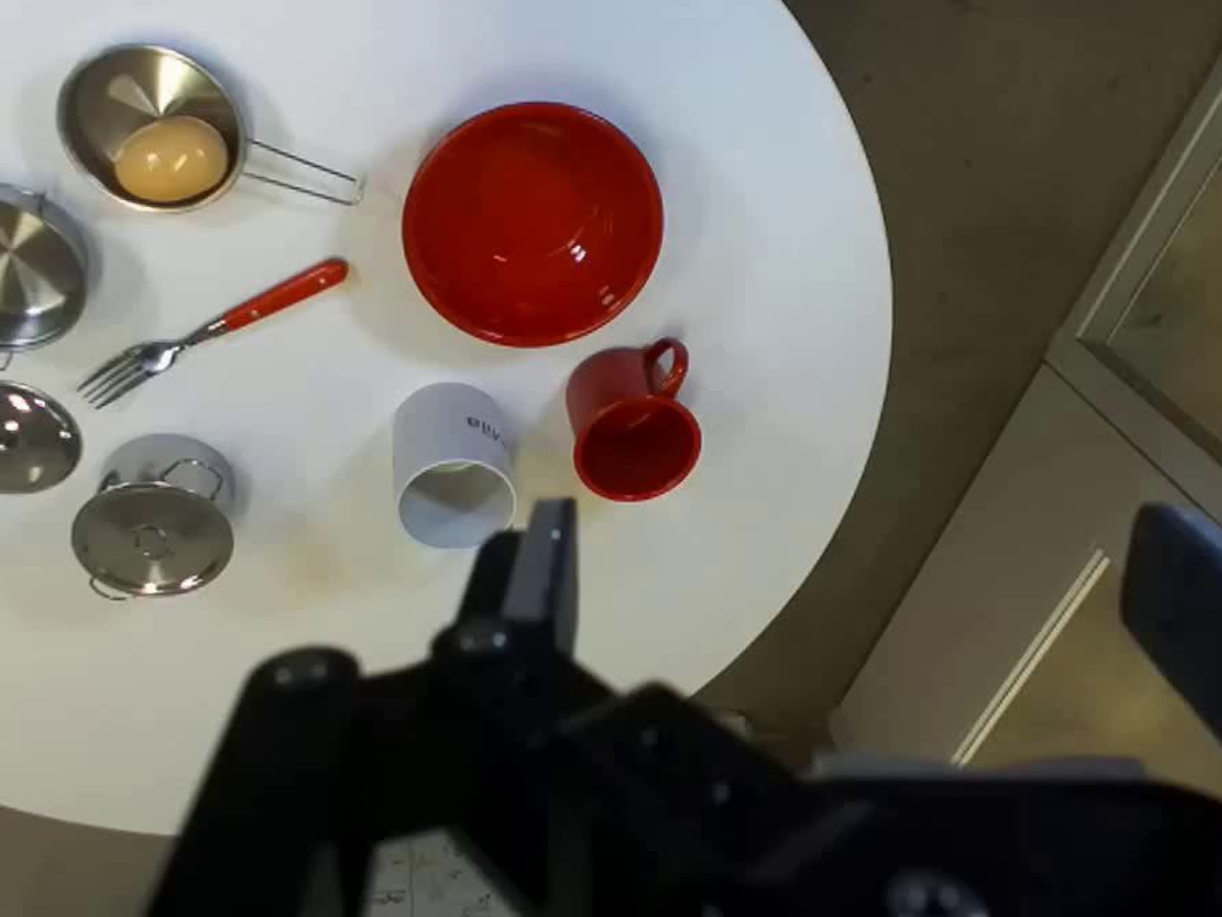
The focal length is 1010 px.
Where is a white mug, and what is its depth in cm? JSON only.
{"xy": [447, 435], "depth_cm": 69.3}
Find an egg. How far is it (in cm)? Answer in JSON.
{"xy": [173, 161], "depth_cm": 57.2}
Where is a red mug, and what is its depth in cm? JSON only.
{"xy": [636, 428], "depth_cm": 72.5}
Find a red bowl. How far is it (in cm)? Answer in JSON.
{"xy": [532, 215], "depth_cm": 66.4}
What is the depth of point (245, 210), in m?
0.628
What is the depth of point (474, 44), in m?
0.606
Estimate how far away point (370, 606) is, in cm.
82.4
